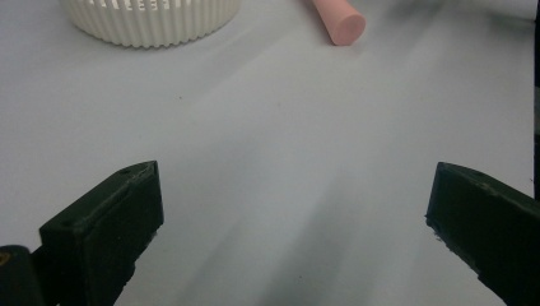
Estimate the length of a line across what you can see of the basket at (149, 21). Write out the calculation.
Actual size ≈ 11.2 cm
Edges: (73, 24), (226, 24)
Apparent size = 226 − 73 = 153 px
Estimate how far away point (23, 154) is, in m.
0.14
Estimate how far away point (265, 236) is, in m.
0.14
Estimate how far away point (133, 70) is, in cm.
19.3
